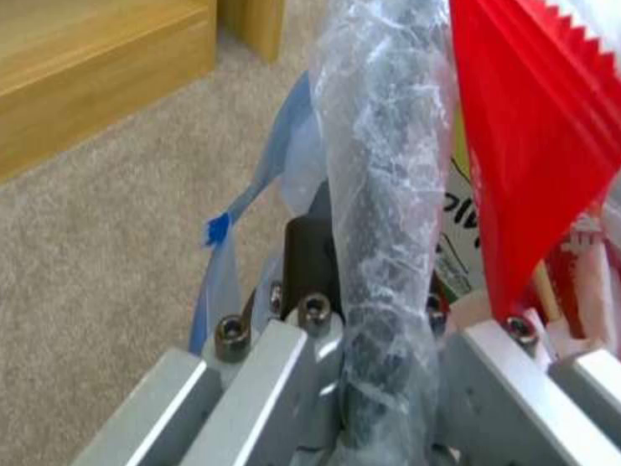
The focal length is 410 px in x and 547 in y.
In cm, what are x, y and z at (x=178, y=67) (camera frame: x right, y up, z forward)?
(-20.3, 19.4, 63.5)

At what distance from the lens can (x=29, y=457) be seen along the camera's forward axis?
369 millimetres

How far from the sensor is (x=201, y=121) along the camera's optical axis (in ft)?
2.07

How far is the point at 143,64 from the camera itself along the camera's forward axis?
583mm

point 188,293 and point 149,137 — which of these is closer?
point 188,293

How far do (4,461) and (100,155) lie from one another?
11.83 inches

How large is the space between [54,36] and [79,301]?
0.886 ft

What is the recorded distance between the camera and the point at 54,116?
516mm

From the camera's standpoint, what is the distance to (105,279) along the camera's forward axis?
468 mm

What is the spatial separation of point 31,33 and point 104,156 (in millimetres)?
143

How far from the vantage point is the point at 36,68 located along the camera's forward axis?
19.29 inches

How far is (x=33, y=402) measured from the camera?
1.283 ft

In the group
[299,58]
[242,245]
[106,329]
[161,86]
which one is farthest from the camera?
[299,58]

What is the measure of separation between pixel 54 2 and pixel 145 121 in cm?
16.9

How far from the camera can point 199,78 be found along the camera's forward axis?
67.7 cm

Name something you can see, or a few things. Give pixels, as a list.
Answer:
- red wrapper (535,153)

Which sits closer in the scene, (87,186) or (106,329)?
(106,329)

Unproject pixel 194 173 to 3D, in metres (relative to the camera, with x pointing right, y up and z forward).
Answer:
(-0.160, 0.063, 0.573)
